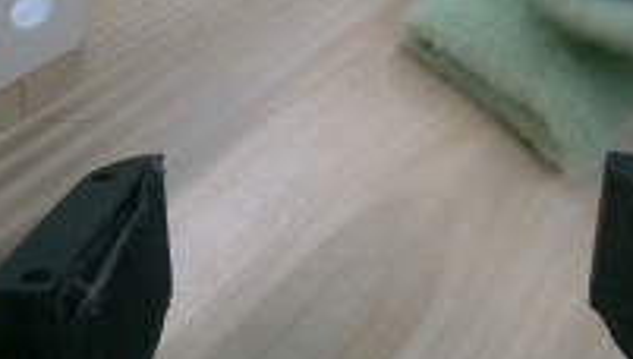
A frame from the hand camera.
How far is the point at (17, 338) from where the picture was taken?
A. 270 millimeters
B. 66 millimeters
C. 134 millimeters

B.

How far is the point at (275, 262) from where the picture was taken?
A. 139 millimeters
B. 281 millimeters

A.

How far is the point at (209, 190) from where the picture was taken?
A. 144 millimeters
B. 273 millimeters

A.

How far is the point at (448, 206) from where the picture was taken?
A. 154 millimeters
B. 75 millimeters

A.

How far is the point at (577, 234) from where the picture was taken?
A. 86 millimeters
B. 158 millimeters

B.

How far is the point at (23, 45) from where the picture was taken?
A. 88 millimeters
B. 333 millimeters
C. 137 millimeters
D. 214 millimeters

C.

